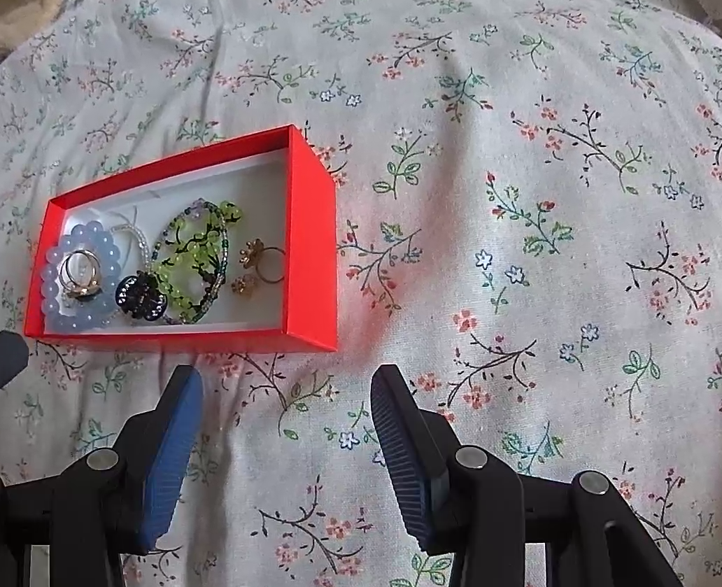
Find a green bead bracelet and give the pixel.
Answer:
(198, 250)

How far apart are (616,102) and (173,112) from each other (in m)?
0.31

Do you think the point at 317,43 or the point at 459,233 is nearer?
the point at 459,233

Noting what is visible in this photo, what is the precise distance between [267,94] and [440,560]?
0.29m

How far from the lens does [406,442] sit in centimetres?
9.0

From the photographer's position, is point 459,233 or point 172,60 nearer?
point 459,233

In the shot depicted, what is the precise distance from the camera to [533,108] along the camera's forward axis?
0.22m

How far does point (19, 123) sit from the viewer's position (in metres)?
0.38

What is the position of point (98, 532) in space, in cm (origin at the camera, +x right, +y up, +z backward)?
(-4.1, -4.1, -5.3)

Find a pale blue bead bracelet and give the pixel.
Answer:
(50, 295)

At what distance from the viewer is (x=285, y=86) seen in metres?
0.26

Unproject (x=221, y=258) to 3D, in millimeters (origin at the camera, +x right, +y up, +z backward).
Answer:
(-64, 16, -190)

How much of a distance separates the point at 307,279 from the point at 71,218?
6.93 inches

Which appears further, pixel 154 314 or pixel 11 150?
pixel 11 150

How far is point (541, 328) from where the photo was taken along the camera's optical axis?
0.19 metres

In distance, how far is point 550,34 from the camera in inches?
8.97

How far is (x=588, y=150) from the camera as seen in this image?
0.674 feet

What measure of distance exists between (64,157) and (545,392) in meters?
0.42

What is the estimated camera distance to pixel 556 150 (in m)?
0.21

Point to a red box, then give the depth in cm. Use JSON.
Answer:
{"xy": [309, 242], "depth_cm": 18.1}

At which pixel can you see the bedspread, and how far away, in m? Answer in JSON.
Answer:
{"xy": [582, 213], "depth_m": 0.198}
